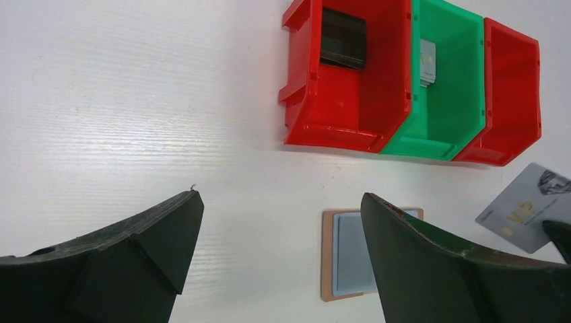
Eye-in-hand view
Tool tip moves 140 millimeters along its heading. Still short of the silver-grey VIP card afterwards? (Y/N)
N
If I wanted my jaws lined up with the silver-grey VIP card, how far would I slide sideways? Give it in millimeters.
217 millimeters to the right
